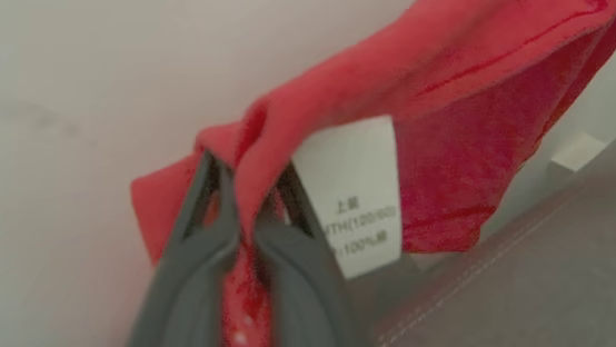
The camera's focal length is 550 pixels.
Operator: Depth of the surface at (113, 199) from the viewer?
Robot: Roughly 0.260 metres.
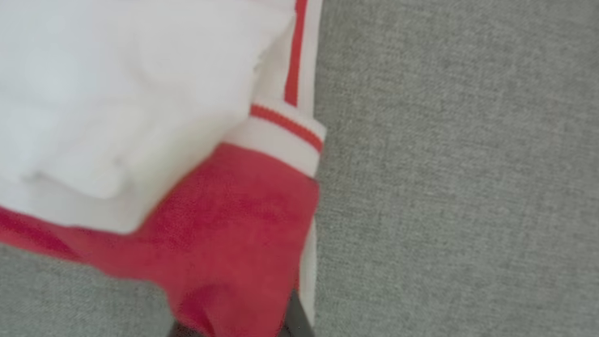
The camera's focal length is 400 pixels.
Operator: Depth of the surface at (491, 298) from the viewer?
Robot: Roughly 0.129 metres.
